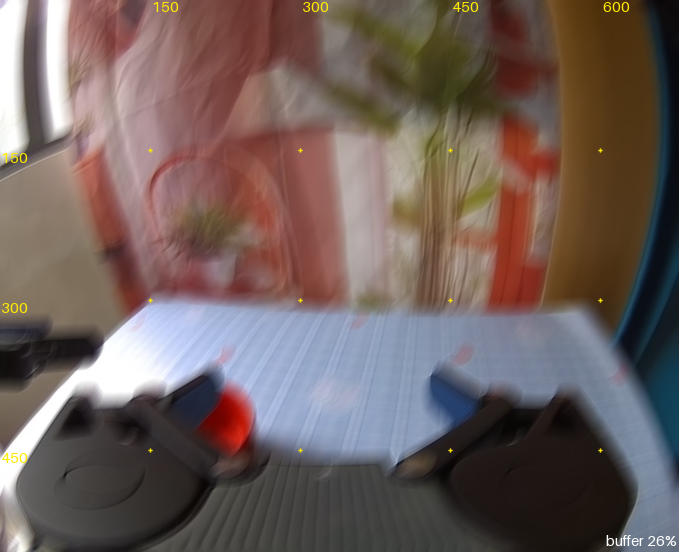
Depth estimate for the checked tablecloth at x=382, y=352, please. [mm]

459

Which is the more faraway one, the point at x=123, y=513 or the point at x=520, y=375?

point at x=520, y=375

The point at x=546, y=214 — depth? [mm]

435

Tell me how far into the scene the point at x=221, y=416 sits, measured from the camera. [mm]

333

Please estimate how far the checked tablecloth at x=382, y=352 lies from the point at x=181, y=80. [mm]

668

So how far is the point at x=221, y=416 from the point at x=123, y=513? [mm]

324

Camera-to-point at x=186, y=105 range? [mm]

538

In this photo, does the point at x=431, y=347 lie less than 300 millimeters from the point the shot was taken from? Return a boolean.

false

